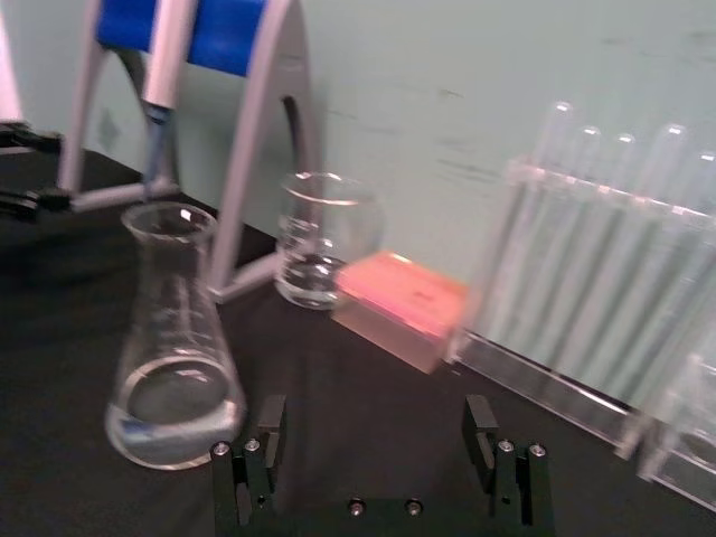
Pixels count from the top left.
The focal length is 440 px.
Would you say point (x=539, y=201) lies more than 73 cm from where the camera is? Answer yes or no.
No
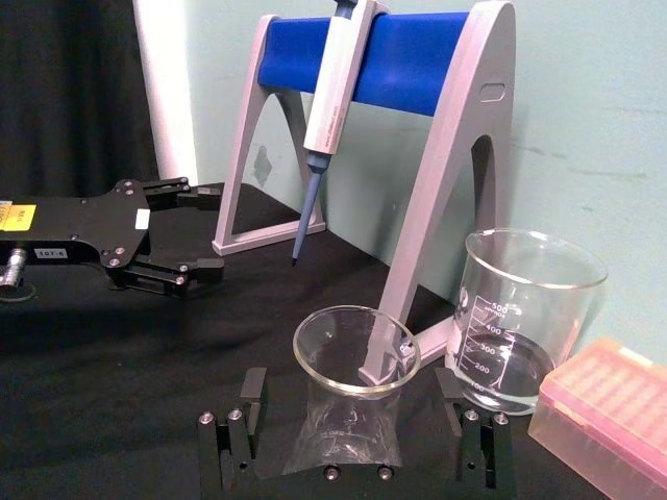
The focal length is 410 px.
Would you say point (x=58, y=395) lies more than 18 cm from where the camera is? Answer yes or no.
Yes
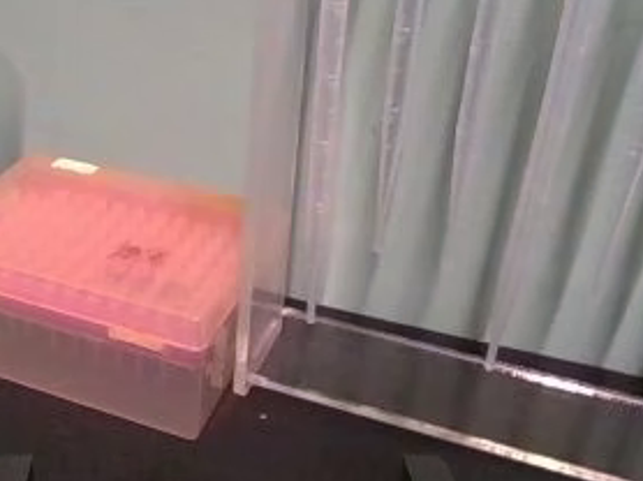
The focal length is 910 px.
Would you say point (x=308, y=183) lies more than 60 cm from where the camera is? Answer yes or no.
No
